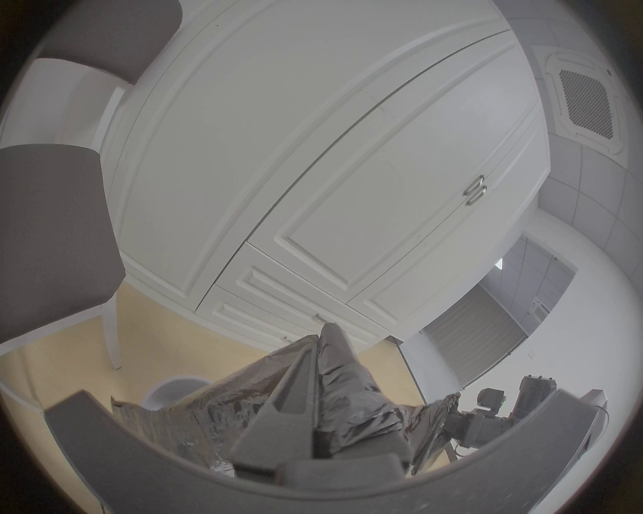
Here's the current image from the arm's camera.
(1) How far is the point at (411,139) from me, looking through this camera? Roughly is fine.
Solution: 33 centimetres
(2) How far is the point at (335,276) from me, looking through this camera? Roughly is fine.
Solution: 53 centimetres
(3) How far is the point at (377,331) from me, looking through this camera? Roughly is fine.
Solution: 77 centimetres
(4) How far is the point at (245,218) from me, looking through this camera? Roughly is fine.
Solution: 38 centimetres
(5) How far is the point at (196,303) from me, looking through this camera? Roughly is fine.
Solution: 50 centimetres
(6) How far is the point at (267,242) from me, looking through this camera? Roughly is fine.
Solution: 43 centimetres
